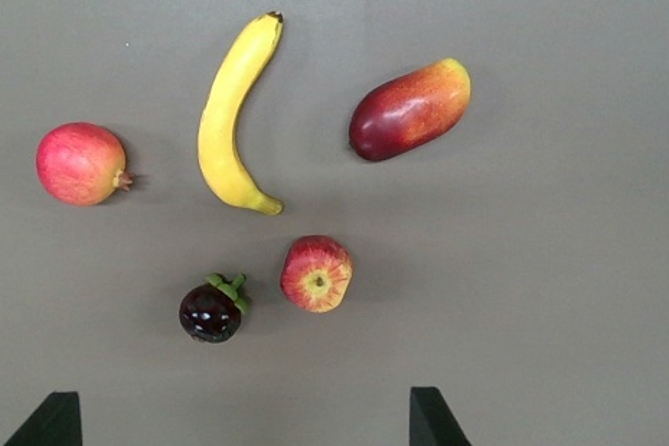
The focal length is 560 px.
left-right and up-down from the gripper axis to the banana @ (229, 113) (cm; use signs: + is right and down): [-4, -10]
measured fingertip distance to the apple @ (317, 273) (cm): 35
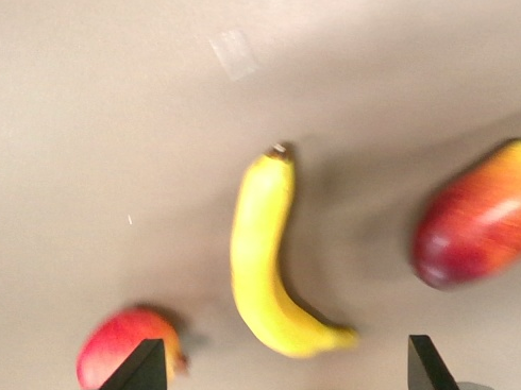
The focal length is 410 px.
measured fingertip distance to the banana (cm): 14
